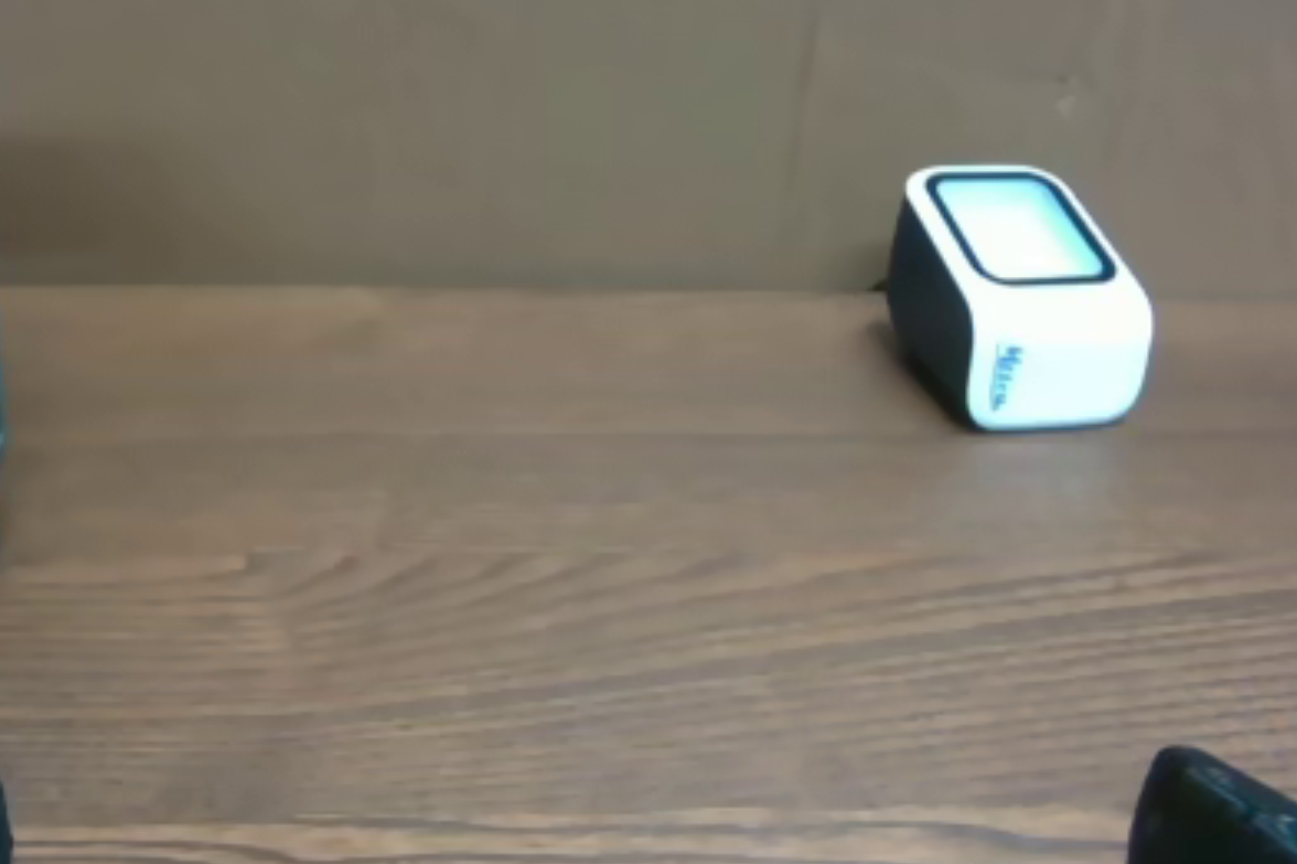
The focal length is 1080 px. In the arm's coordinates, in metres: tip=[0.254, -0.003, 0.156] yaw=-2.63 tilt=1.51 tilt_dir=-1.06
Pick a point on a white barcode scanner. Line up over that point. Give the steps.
White barcode scanner: pixel (1014, 292)
Spot straight below the gripper: below the picture
Gap right in the picture: about 0.209 m
Gap up in the picture: about 0.371 m
Picture right, in the arm's axes = (cos(yaw), sin(yaw)) = (cos(-2.63), sin(-2.63)) = (-0.872, -0.490)
Picture up, in the arm's axes = (-sin(yaw), cos(yaw)) = (0.490, -0.872)
Move = gap right * picture right + gap up * picture up = 0.209 * (-0.872, -0.490) + 0.371 * (0.490, -0.872) = (0.000, -0.426) m
Goal = tip + move = (0.254, -0.003) + (0.000, -0.426) = (0.254, -0.429) m
Distance to move = sqrt(0.000^2 + (-0.426)^2) = 0.426 m
Lined up before the move (within 0.02 m)? 0.426 >= 0.02, so no
